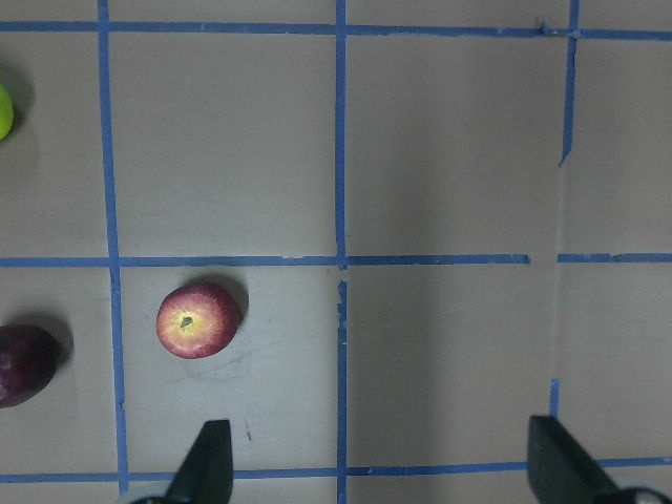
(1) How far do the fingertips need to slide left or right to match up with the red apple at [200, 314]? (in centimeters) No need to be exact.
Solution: Left: 15 cm
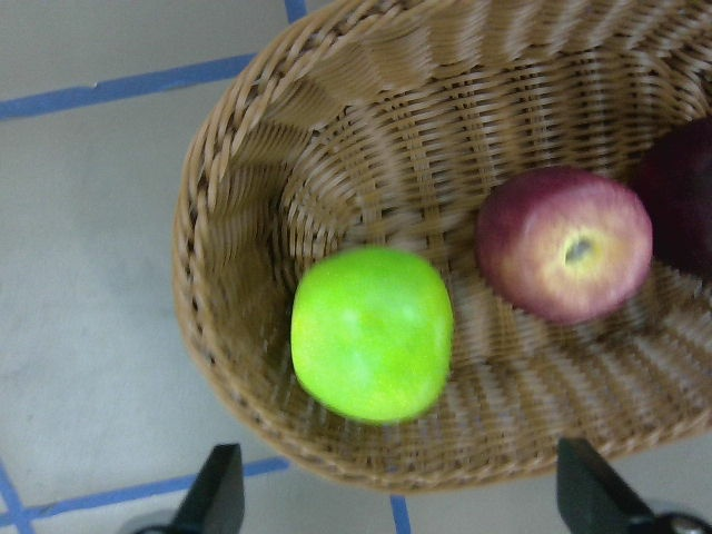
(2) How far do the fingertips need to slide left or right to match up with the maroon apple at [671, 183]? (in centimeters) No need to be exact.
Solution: Right: 14 cm
